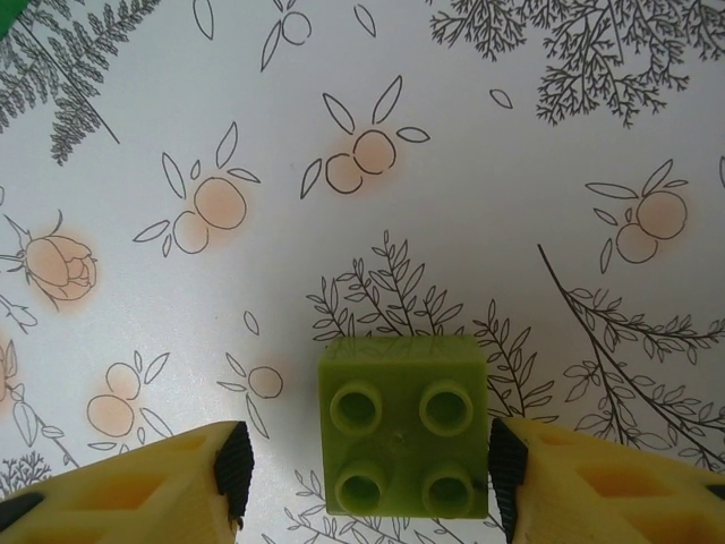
Would a ruler show the lime-green brick @ (x=401, y=399) as wider than 6.4 centimetres? Reply YES or NO.
NO
